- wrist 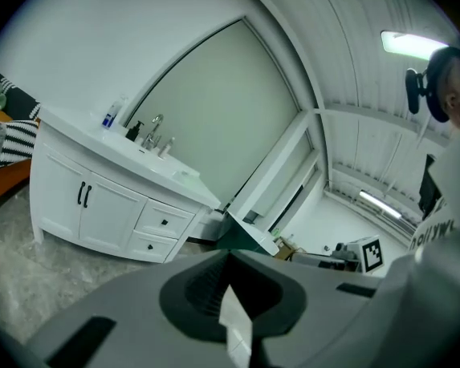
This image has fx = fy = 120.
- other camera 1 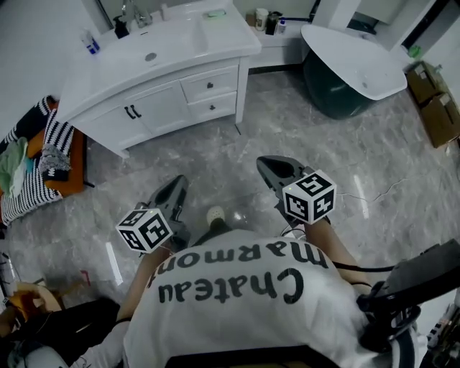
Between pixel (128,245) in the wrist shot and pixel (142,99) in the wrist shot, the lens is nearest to pixel (128,245) in the wrist shot.
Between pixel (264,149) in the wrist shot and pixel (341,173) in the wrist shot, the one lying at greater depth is pixel (341,173) in the wrist shot.
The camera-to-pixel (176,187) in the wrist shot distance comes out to 21.6 inches.
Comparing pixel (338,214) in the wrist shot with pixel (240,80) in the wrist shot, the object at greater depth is pixel (338,214) in the wrist shot.
